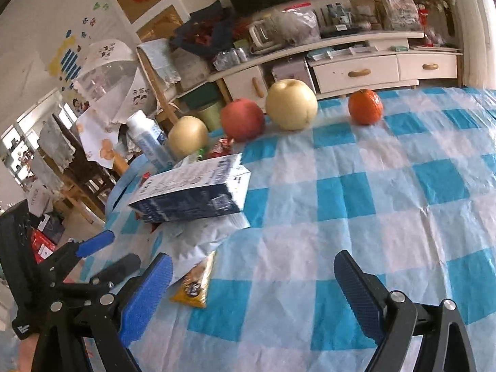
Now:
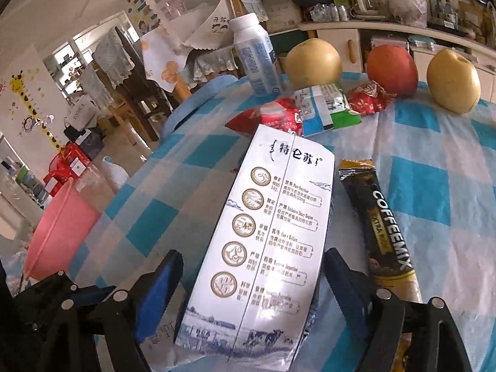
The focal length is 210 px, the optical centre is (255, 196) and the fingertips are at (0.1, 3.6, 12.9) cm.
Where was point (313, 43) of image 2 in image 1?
[180, 123]
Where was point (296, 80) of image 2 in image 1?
[177, 153]
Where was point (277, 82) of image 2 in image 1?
[168, 157]
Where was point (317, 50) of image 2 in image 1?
[183, 127]
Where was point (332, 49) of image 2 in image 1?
[197, 119]
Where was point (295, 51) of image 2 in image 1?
[171, 132]
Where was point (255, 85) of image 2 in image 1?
[155, 163]
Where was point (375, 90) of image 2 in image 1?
[219, 147]
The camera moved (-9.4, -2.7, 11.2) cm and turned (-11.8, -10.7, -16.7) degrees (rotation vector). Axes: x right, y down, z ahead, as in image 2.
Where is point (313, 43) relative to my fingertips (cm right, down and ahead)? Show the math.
Same point in image 1: (180, 123)
Lens distortion: too large to triangulate
Estimated depth ≈ 20.9 cm
Right of the camera ≈ 7.5 cm
Down from the camera ≈ -19.7 cm
From the fingertips = (right, down, depth) − fingertips = (7.5, -19.7, 20.9) − (0.1, 3.6, 12.9) = (7.4, -23.3, 8.0) cm
Between the fingers? no
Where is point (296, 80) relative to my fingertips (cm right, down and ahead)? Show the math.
Same point in image 1: (177, 153)
Lens distortion: too large to triangulate
Estimated depth ≈ 24.9 cm
Right of the camera ≈ 5.6 cm
Down from the camera ≈ -15.8 cm
From the fingertips = (right, down, depth) − fingertips = (5.6, -15.8, 24.9) − (0.1, 3.6, 12.9) = (5.5, -19.4, 12.0) cm
Between the fingers? no
